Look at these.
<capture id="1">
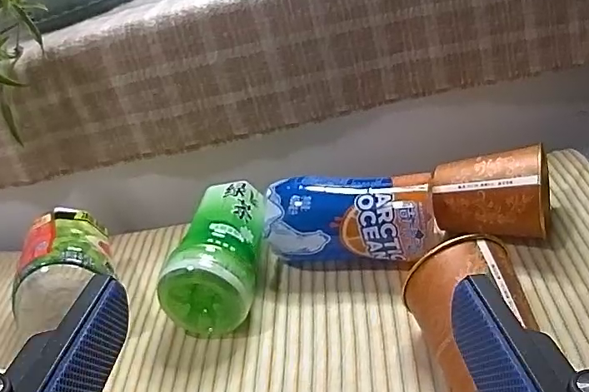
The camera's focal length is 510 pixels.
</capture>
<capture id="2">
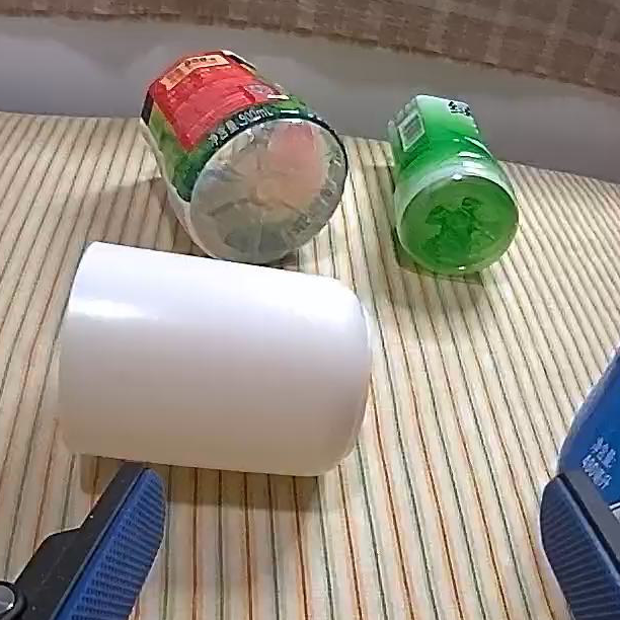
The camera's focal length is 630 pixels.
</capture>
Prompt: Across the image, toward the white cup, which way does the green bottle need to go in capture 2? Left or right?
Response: Left.

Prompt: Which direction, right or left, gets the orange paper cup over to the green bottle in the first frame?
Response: Left.

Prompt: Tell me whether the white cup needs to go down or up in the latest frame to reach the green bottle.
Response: Up.

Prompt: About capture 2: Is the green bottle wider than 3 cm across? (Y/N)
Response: Y.

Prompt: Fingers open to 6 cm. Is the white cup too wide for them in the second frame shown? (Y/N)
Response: Y.

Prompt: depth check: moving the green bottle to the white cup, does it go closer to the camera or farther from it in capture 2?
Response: Closer.

